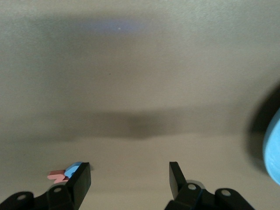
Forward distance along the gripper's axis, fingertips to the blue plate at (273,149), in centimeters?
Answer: 5.3 cm
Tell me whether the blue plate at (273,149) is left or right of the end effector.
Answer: Right
